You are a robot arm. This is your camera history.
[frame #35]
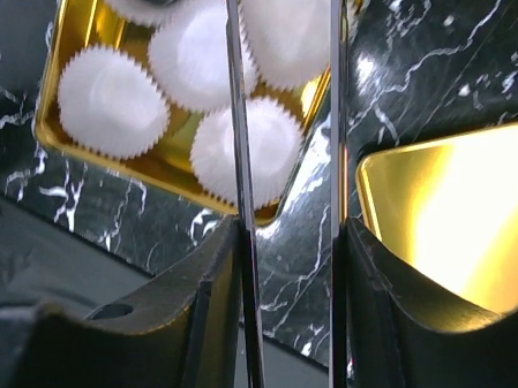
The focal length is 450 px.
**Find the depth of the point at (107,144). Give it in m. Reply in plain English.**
About 0.320 m from the camera.

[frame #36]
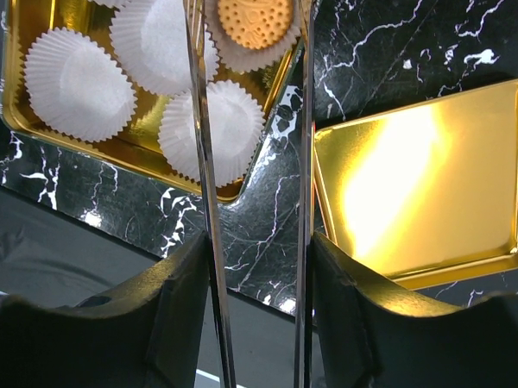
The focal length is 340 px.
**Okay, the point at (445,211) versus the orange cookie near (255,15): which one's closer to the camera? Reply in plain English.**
Going with the orange cookie near (255,15).

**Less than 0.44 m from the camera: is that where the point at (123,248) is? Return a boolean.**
true

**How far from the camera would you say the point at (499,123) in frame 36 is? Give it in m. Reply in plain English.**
0.261 m, roughly.

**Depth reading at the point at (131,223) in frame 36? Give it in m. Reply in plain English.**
Roughly 0.318 m from the viewpoint.

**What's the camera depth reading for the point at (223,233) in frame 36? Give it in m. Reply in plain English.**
I'd estimate 0.317 m.

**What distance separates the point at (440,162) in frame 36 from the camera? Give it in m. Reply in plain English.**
0.277 m, roughly.

